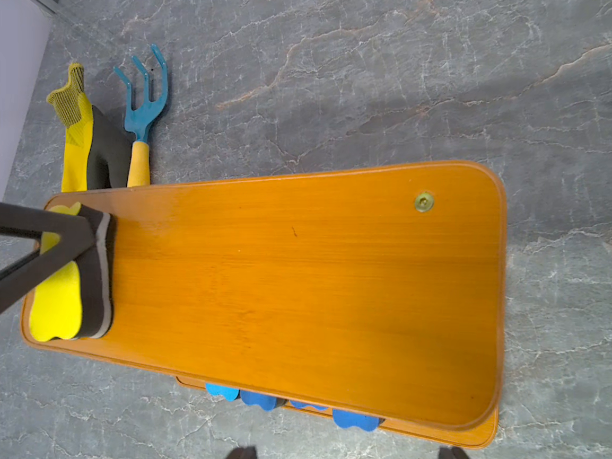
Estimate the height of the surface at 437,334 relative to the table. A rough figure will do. 144 mm
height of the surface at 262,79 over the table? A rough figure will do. 0 mm
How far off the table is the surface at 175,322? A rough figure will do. 144 mm
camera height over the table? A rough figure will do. 286 mm
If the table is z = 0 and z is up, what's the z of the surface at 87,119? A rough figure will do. 36 mm
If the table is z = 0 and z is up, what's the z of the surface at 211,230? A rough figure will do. 144 mm
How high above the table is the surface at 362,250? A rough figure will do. 144 mm
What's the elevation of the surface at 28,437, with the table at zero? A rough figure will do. 0 mm
